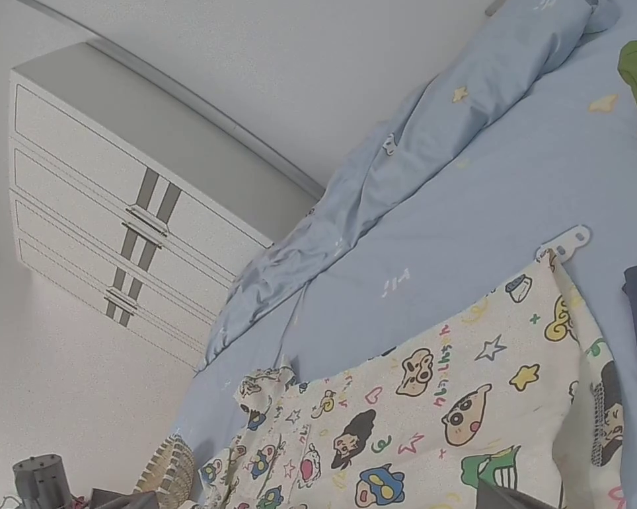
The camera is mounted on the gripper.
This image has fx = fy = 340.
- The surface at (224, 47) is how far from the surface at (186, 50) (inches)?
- About 7.9 in.
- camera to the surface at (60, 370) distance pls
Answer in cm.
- The camera is 252.6 cm from the surface at (60, 370).
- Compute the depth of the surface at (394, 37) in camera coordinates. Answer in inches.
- Around 53.3 in.
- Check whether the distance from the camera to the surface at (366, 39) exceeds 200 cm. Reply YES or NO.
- NO
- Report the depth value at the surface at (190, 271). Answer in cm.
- Somewhere near 176.0 cm.
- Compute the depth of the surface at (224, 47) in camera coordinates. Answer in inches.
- Roughly 59.3 in from the viewpoint.
